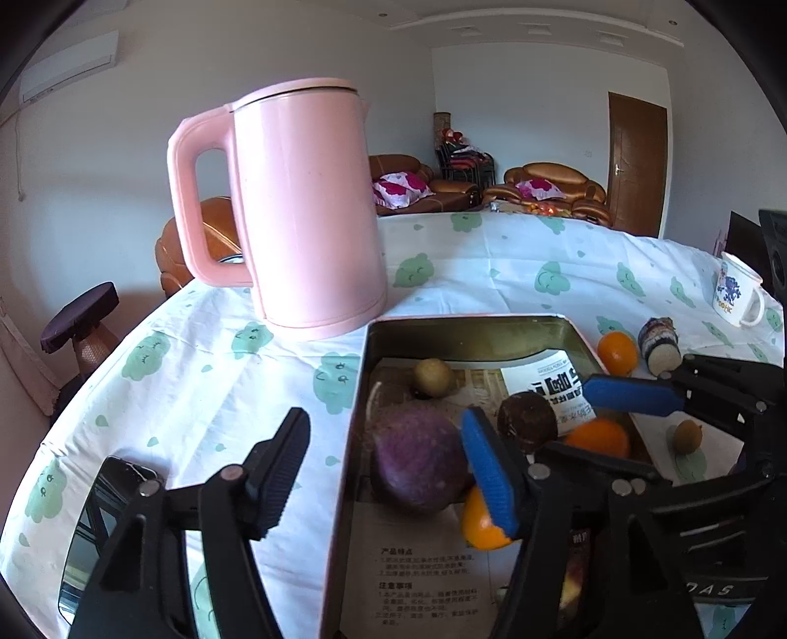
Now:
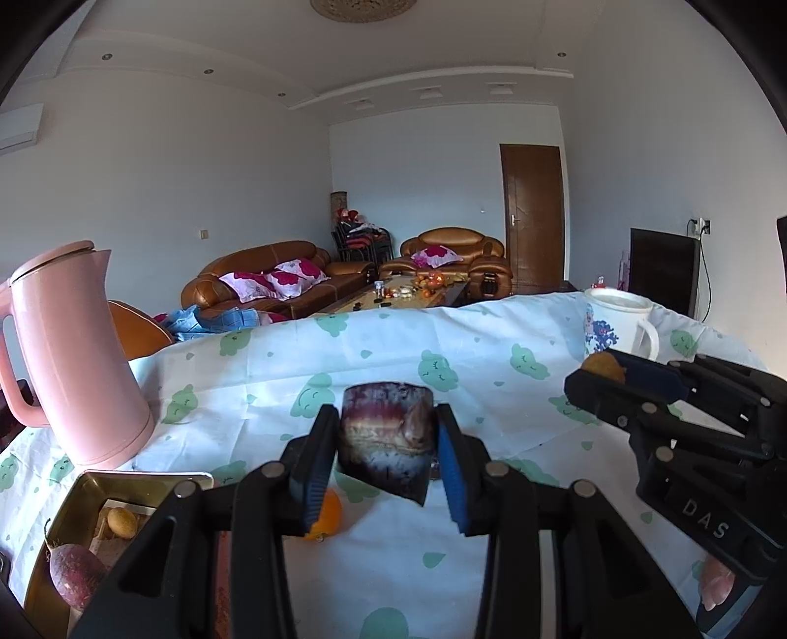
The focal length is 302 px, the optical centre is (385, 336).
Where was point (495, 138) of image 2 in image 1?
[603, 86]
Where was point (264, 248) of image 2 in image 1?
[369, 159]
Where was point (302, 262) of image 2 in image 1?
[408, 175]
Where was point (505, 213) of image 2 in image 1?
[609, 161]
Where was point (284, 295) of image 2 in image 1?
[392, 204]
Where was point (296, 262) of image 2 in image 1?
[402, 174]
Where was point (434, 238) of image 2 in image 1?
[539, 171]
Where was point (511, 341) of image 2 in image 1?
[672, 274]
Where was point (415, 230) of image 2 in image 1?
[517, 161]
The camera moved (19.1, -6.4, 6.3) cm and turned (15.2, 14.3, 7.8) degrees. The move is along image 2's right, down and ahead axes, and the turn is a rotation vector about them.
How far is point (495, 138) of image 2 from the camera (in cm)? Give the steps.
Match in image 1: (603, 86)
Lens distortion: too large to triangulate
Estimated depth ~ 336.4 cm
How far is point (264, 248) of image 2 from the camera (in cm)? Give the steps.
Match in image 1: (369, 159)
Lens distortion: too large to triangulate
Estimated depth ~ 290.8 cm
